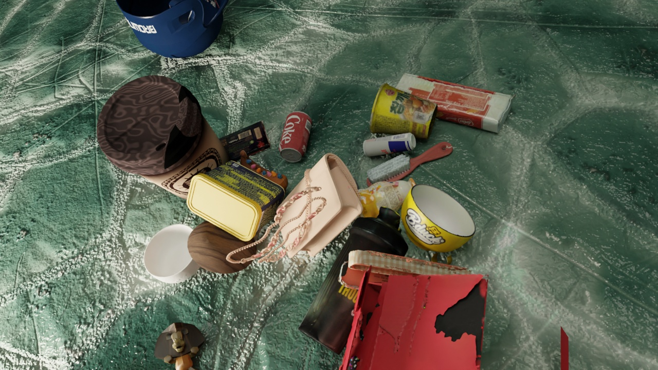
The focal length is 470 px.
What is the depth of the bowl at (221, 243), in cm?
81.4
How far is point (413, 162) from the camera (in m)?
0.843
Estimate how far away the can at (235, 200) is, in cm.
82.9
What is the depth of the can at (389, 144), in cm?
87.4
